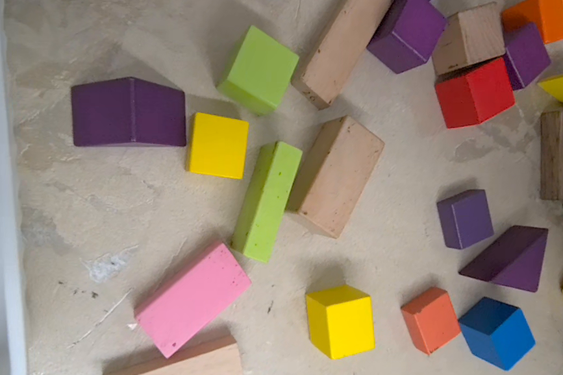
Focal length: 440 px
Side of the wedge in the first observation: left.
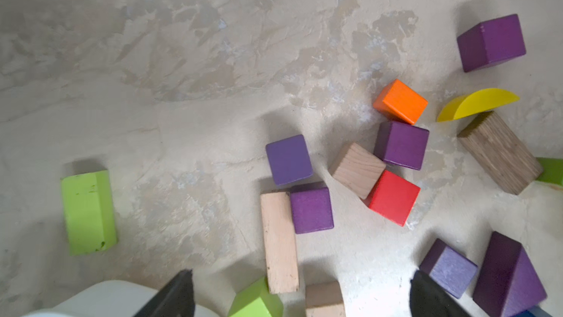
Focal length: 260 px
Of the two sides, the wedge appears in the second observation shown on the right.
